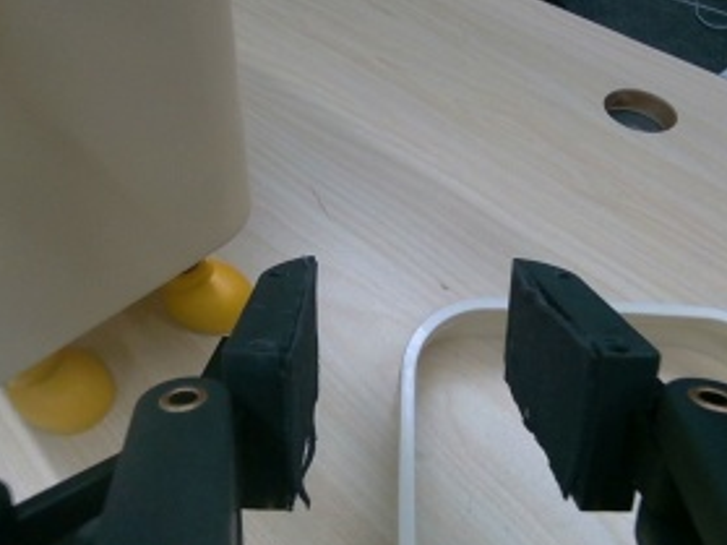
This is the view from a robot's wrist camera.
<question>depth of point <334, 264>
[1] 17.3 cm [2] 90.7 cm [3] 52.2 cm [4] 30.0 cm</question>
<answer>[4] 30.0 cm</answer>
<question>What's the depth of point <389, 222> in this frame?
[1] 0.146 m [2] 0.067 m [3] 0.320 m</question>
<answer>[3] 0.320 m</answer>
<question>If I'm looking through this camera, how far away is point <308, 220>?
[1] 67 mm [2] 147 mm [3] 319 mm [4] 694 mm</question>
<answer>[3] 319 mm</answer>
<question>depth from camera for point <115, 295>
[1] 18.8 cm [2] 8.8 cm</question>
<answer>[1] 18.8 cm</answer>
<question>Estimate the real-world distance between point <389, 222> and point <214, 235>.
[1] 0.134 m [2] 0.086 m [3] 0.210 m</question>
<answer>[1] 0.134 m</answer>
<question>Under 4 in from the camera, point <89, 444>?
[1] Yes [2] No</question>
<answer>[2] No</answer>
